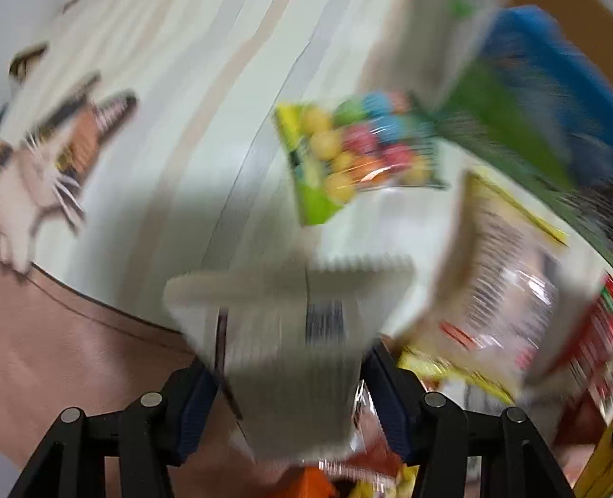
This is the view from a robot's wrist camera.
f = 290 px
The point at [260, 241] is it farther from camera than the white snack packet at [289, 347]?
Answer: Yes
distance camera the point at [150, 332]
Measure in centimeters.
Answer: 17 centimeters
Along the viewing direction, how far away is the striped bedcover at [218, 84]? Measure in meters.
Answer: 0.19 meters
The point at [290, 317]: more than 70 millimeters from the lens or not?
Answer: Yes
